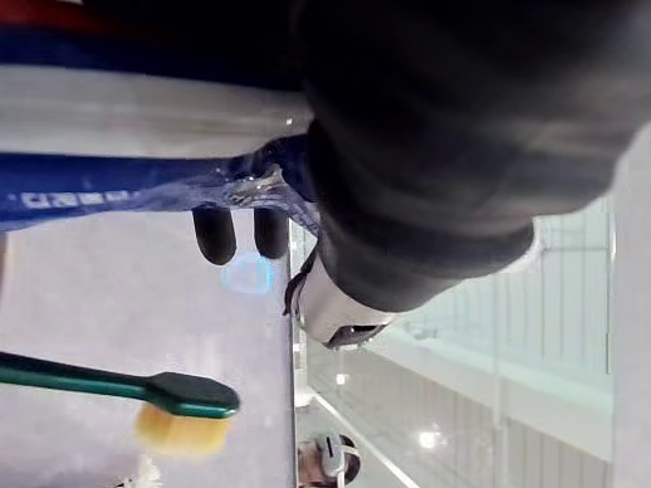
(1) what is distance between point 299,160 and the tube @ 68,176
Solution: About 0.039 m.
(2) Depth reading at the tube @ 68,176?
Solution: About 0.062 m.
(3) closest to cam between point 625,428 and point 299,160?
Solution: Point 299,160.
